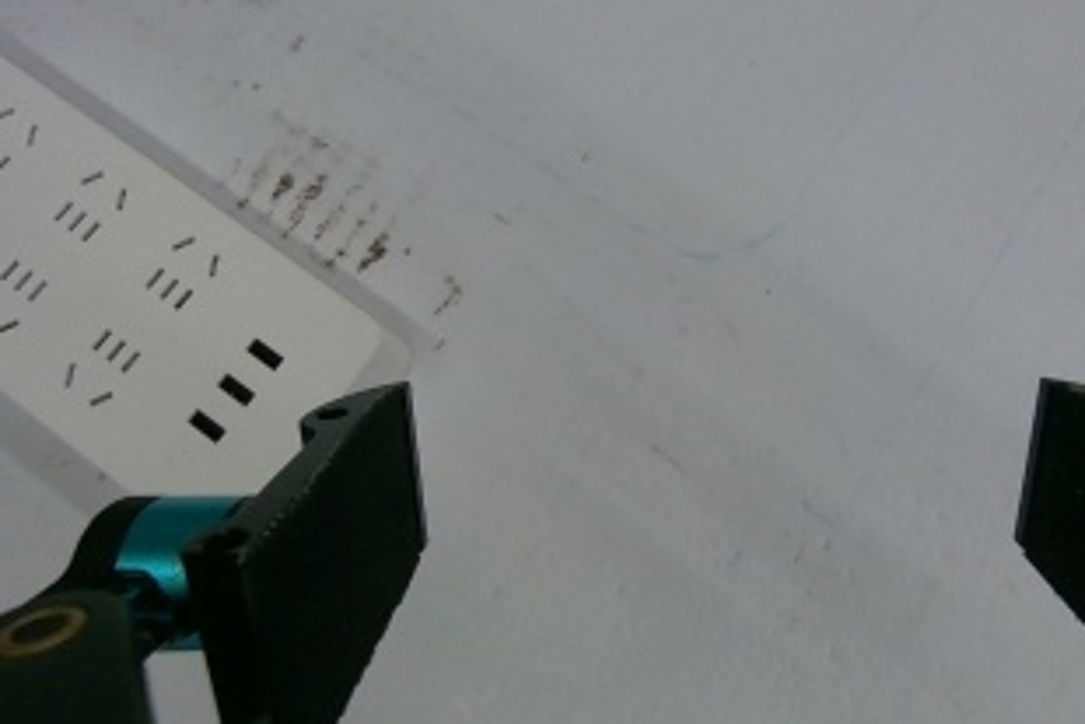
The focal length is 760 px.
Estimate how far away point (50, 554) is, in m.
0.254
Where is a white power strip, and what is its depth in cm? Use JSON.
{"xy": [162, 341], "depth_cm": 24.0}
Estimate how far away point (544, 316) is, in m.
0.270
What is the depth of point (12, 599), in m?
0.252
